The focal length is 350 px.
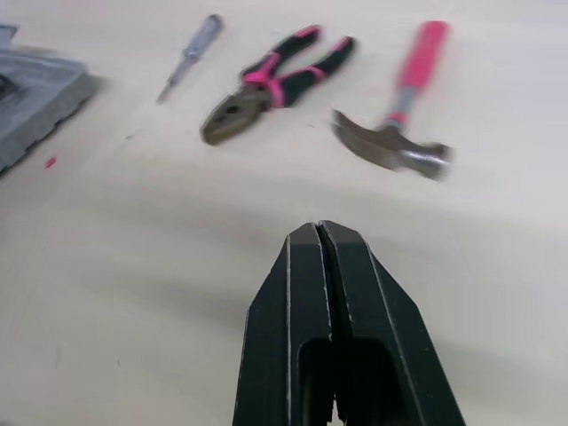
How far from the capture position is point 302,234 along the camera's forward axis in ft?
0.276

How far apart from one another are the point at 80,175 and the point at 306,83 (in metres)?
0.161

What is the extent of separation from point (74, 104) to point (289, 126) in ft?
0.500

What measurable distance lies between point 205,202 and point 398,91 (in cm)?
15.4

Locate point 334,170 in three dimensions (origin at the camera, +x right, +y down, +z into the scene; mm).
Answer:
(30, -24, 209)

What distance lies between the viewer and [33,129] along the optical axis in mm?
220

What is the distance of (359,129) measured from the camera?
21.7cm

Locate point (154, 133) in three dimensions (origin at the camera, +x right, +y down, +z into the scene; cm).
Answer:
(-8.7, -5.2, 23.4)

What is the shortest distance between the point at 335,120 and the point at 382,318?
0.187 meters

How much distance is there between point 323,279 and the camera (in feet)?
0.226

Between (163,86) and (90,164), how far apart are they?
0.086 metres

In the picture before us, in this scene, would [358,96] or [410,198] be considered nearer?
[410,198]

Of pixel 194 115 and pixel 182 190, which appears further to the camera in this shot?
pixel 194 115

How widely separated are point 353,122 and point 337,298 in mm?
187

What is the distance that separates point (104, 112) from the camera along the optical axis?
0.812ft

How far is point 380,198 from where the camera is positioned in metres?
0.194

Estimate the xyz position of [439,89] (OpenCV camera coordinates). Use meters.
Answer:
(0.112, -0.088, 0.249)

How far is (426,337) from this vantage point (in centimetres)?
6.1

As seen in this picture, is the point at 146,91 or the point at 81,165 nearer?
the point at 81,165

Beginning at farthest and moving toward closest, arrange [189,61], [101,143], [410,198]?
[189,61]
[101,143]
[410,198]

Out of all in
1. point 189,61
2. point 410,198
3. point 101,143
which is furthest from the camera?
point 189,61

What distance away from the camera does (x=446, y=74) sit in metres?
0.259

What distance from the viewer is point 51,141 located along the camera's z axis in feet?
0.755
